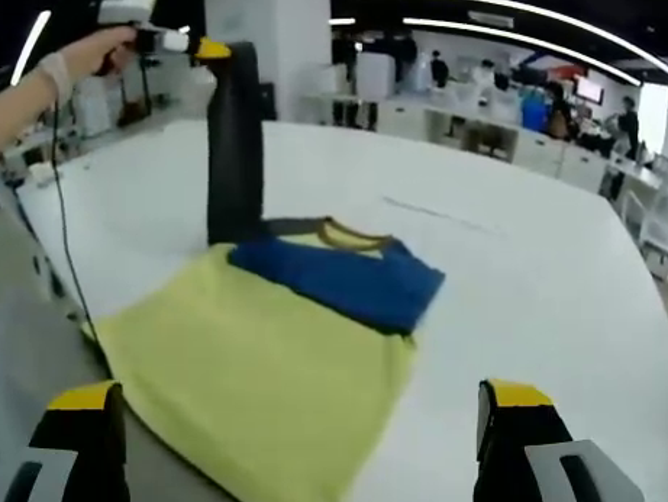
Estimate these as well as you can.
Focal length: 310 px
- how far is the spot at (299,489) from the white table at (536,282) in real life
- 46.3 cm
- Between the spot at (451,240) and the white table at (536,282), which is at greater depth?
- the spot at (451,240)
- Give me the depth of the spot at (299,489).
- 19.9 cm
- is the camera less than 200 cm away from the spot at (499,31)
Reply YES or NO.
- NO
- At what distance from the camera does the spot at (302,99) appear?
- 292.8 cm
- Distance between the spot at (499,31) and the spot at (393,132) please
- 556.8 cm
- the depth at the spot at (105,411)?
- 7.0 cm
